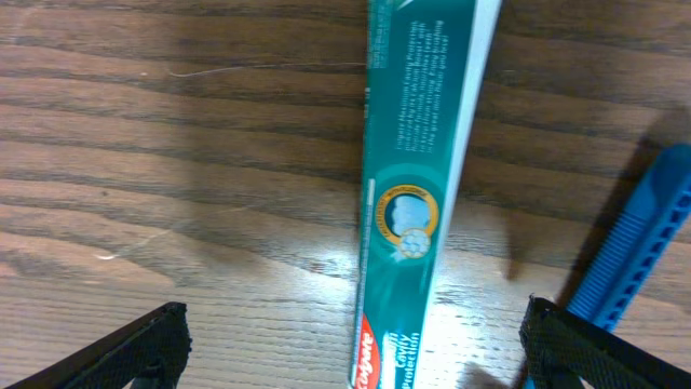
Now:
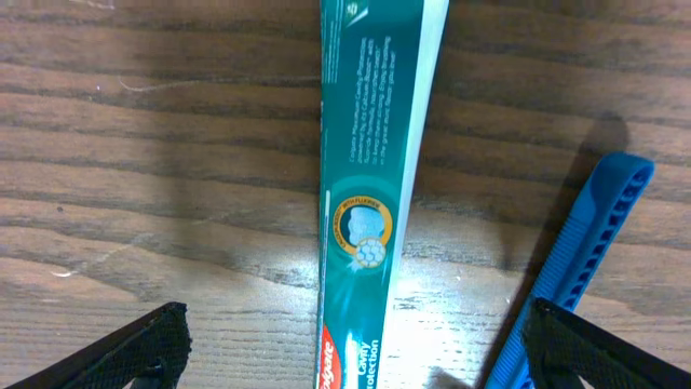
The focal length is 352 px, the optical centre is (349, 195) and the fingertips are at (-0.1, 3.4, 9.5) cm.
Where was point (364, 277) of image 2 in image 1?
[407, 268]
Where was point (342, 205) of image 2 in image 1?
[387, 194]
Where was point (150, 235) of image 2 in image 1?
[189, 221]
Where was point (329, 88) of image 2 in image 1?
[376, 73]
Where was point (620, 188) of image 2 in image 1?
[683, 182]
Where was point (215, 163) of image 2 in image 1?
[255, 150]
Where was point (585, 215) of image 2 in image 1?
[642, 211]
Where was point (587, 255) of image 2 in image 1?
[644, 253]
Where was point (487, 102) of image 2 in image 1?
[538, 90]
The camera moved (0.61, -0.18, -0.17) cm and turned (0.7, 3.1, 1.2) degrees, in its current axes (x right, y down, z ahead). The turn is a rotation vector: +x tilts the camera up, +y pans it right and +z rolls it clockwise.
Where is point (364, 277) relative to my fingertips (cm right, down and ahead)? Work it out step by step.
Same point in image 1: (407, 268)
Lens distortion: small
Without the rotation = (407, 268) rotated by (-0.7, -3.1, -1.2) degrees = (389, 271)
Parallax in x = 389 - 364 = 25 px
Pixels from centre = 389 - 349 = 40 px
Depth = (focal length * move right - pixels from centre * move ahead) / parallax = (352 * 0.61 - 40 * (-0.17)) / 25 = (214.72 - (-6.8)) / 25 = 221.52 / 25 = 8.9 cm
Right of the camera = (x - centre x) * depth / focal length = (364 - 349) * 8.9 / 352 = 0.4 cm
Down from the camera = (y - centre y) * depth / focal length = (277 - 195) * 8.9 / 352 = 2.1 cm
From the fingertips = (right, down, depth) - fingertips = (0.4, 2.1, 8.9) - (-0.1, 3.4, 9.5) = (0.5, -1.3, -0.6) cm
Would closing now pinch that exact spot? maybe
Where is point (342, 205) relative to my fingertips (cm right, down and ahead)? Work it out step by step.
Same point in image 1: (387, 194)
Lens distortion: small
Without the rotation = (387, 194) rotated by (-0.7, -3.1, -1.2) degrees = (368, 198)
Parallax in x = 368 - 342 = 26 px
Pixels from centre = 368 - 349 = 19 px
Depth = (focal length * move right - pixels from centre * move ahead) / parallax = (352 * 0.61 - 19 * (-0.17)) / 26 = (214.72 - (-3.23)) / 26 = 217.95 / 26 = 8.4 cm
Right of the camera = (x - centre x) * depth / focal length = (342 - 349) * 8.4 / 352 = -0.2 cm
Down from the camera = (y - centre y) * depth / focal length = (205 - 195) * 8.4 / 352 = 0.2 cm
From the fingertips = (right, down, depth) - fingertips = (-0.2, 0.2, 8.4) - (-0.1, 3.4, 9.5) = (-0.1, -3.2, -1.1) cm
Would closing now pinch that exact spot? no
